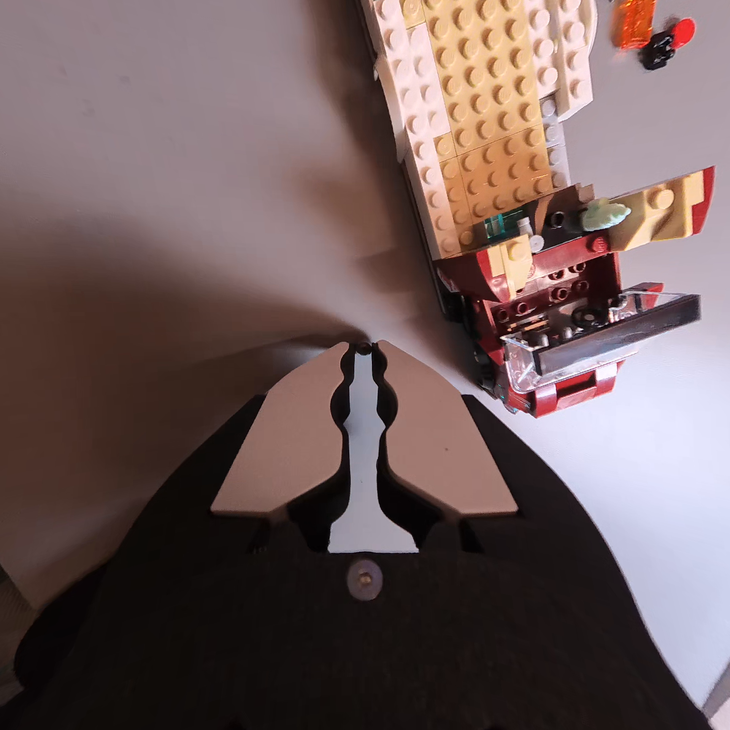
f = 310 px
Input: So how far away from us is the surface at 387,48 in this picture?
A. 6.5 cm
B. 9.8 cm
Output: B
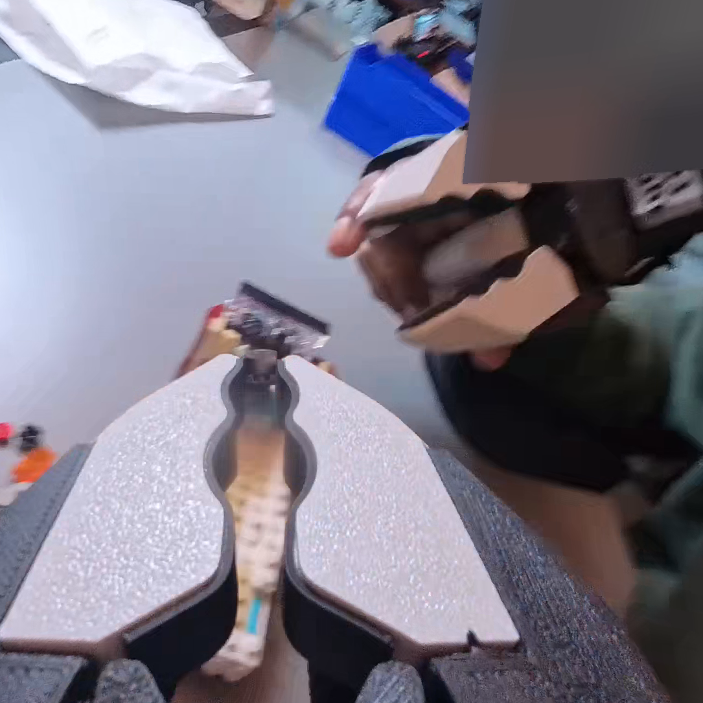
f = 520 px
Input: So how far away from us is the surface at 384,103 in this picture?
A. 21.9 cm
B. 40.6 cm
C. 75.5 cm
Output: C
